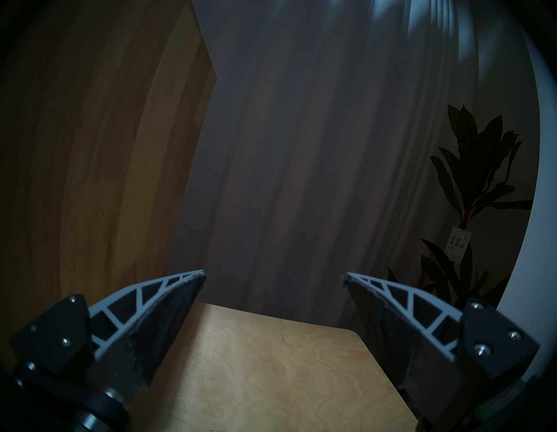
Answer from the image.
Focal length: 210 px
Estimate depth: the spot at (291, 110). Answer: 0.883 m.
Determine whether the spot at (224, 373) or the spot at (336, 32) is closer to the camera. Answer: The spot at (224, 373).
quick q: the spot at (166, 289) under 0.1 m from the cam? Answer: Yes.
Give an estimate of the distance between the spot at (166, 289) and the spot at (347, 252). Answer: 0.976 m.
At what distance from the camera does the spot at (90, 134) appear? Answer: 0.112 m.
How far does the camera sit from the spot at (323, 158)? Answer: 0.916 m.
How far would I have to move to get from the spot at (224, 373) to the spot at (291, 110) in a straight line? Answer: 0.917 m.
